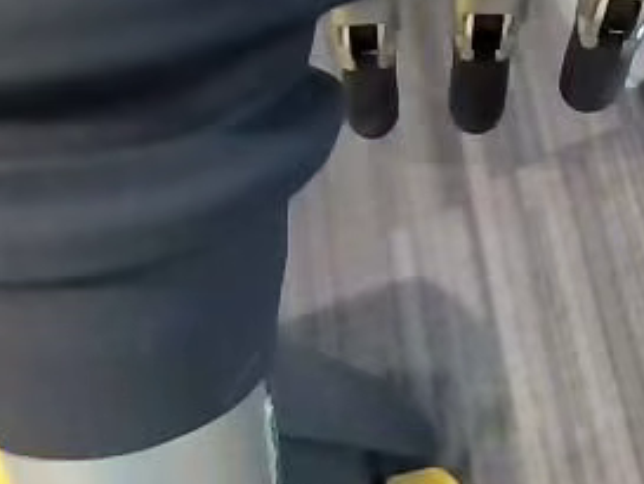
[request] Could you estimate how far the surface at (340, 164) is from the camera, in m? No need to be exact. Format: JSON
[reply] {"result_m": 0.83}
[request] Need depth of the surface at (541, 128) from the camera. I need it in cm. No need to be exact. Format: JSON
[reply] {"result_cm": 70}
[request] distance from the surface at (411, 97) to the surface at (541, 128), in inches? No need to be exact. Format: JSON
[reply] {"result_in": 6}
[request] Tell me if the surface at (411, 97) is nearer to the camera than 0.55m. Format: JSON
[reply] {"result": false}
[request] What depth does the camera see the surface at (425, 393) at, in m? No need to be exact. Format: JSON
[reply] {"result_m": 0.67}
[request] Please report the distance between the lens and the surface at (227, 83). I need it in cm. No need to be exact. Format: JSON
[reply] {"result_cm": 5}
